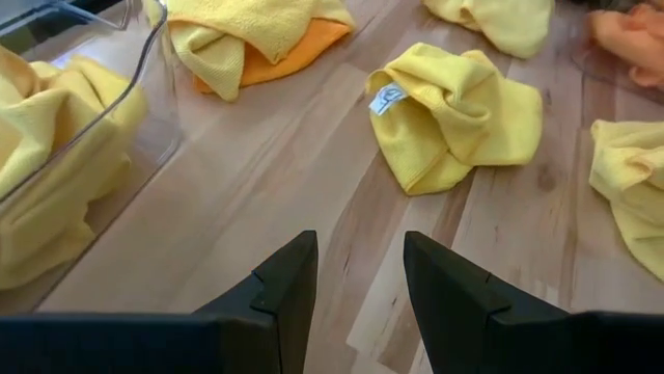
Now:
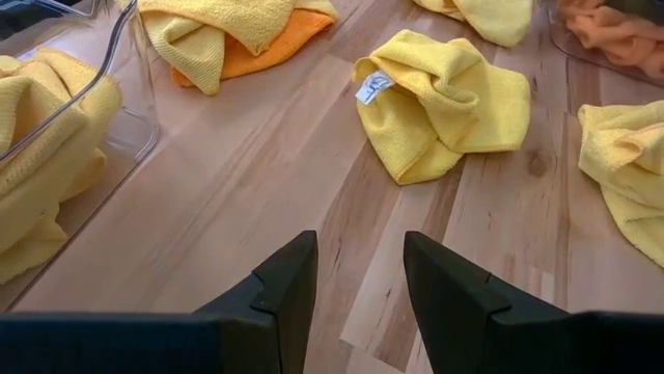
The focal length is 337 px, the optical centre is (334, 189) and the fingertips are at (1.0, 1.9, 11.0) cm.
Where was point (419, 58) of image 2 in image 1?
[433, 72]
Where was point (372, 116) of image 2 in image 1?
[385, 127]
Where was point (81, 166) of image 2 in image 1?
[109, 171]
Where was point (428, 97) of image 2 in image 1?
[440, 111]
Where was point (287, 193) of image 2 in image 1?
[300, 200]
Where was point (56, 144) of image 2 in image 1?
[89, 152]
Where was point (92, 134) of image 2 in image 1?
[121, 141]
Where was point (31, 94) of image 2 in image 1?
[69, 105]
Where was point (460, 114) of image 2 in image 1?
[471, 128]
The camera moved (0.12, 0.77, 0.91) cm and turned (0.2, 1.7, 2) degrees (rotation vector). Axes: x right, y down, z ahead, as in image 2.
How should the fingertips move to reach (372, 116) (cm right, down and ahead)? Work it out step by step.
Match in image 1: (385, 127)
Lens distortion: small
Corrected for the turn = (385, 127) rotated by (-0.2, -1.7, -2) degrees = (373, 127)
Parallax in y = 127 - 116 = 11 px
Pixels from centre = 127 - 189 = -62 px
Depth = (focal length * move down - pixels from centre * move ahead) / parallax = (337 * 0.77 - (-62) * 0.91) / 11 = (259.49 - (-56.42)) / 11 = 315.91 / 11 = 28.7 cm
Right of the camera = (x - centre x) * depth / focal length = (372 - 334) * 28.7 / 337 = 3.2 cm
Down from the camera = (y - centre y) * depth / focal length = (116 - 189) * 28.7 / 337 = -6.2 cm
Offset = (right, down, depth) - fingertips = (3.2, -6.2, 28.7) - (1.0, 1.9, 11.0) = (2.2, -8.1, 17.7) cm
Between the fingers? no
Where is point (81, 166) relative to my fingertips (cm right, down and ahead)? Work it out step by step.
Match in image 1: (109, 171)
Lens distortion: small
Corrected for the turn = (109, 171) rotated by (-0.2, -1.7, -2) degrees = (94, 180)
Parallax in y = 180 - 166 = 14 px
Pixels from centre = 180 - 189 = -9 px
Depth = (focal length * move down - pixels from centre * move ahead) / parallax = (337 * 0.77 - (-9) * 0.91) / 14 = (259.49 - (-8.19)) / 14 = 267.68 / 14 = 19.1 cm
Right of the camera ≈ -14.5 cm
Down from the camera ≈ -1.3 cm
Offset = (right, down, depth) - fingertips = (-14.5, -1.3, 19.1) - (1.0, 1.9, 11.0) = (-15.5, -3.2, 8.1) cm
Between the fingers? no
